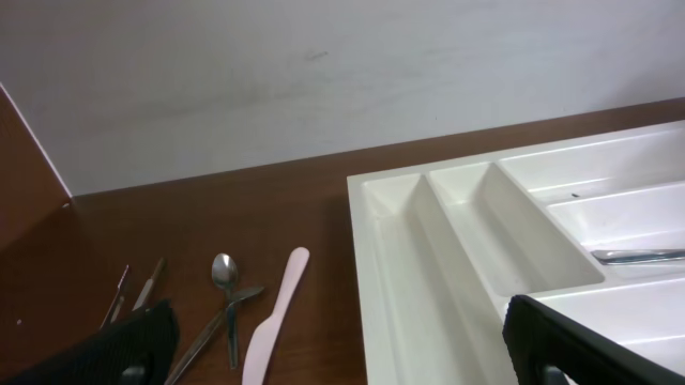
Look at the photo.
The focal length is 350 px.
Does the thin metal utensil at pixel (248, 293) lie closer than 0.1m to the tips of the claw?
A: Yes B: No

B

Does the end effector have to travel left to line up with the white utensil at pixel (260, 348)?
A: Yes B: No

A

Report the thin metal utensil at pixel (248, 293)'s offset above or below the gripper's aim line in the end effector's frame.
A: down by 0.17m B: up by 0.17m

A

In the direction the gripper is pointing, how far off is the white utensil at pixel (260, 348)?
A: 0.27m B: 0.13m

B

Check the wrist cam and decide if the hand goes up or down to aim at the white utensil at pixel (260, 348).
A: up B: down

B

